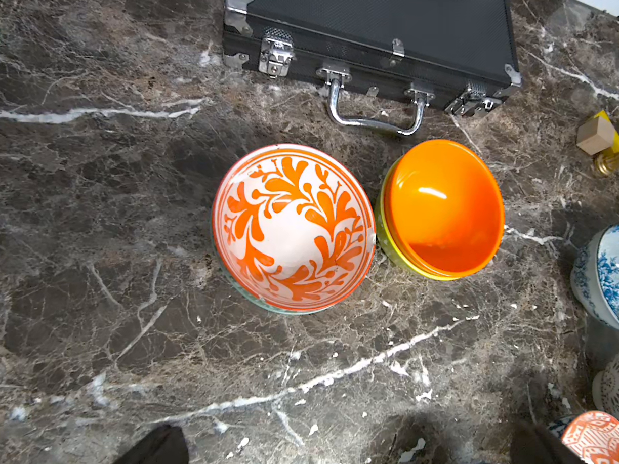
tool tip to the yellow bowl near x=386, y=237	7.8 in
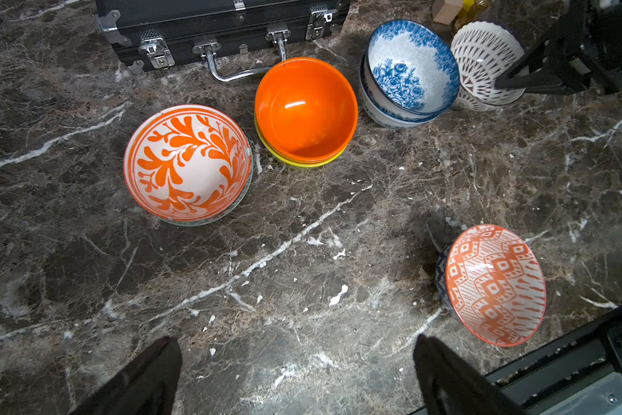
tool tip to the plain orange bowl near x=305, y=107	10.3 in
